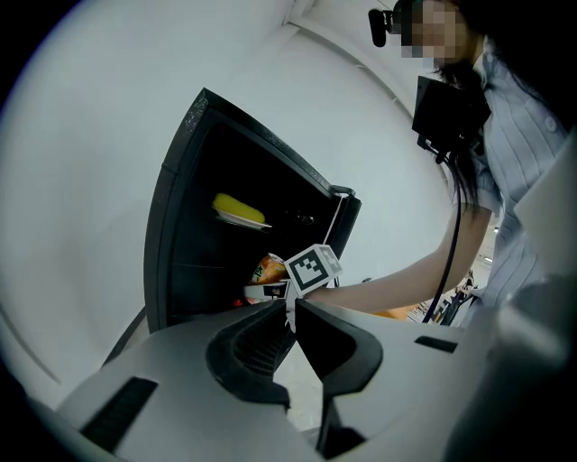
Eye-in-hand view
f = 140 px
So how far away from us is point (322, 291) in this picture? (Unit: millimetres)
Roughly 224 millimetres.
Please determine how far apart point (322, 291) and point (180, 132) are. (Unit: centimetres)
About 30.7 centimetres, straight-line.
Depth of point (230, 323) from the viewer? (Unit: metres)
Point (230, 323) sits about 0.063 metres away.
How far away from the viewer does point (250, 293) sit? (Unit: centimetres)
Looks like 26.6 centimetres.
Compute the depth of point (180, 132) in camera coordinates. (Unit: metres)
Looks like 0.110 metres.
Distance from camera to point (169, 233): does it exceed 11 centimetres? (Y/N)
Y
